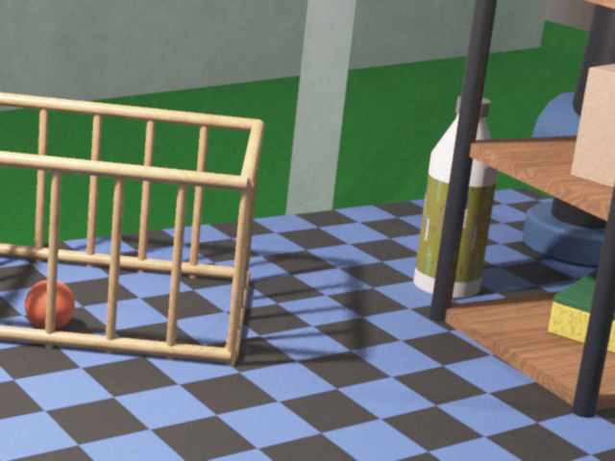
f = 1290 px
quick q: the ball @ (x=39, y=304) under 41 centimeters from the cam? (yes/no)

No

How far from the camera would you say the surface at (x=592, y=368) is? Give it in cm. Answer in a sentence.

The surface at (x=592, y=368) appears at a camera distance of 96.7 centimeters.

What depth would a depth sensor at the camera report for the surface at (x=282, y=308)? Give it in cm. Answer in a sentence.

The range from the camera to the surface at (x=282, y=308) is 112.6 centimeters.

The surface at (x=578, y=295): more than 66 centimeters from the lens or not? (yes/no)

Yes

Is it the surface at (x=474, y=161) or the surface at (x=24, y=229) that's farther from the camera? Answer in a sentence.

For the surface at (x=474, y=161) versus the surface at (x=24, y=229), the deeper object is the surface at (x=24, y=229).

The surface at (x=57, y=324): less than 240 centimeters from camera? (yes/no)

Yes

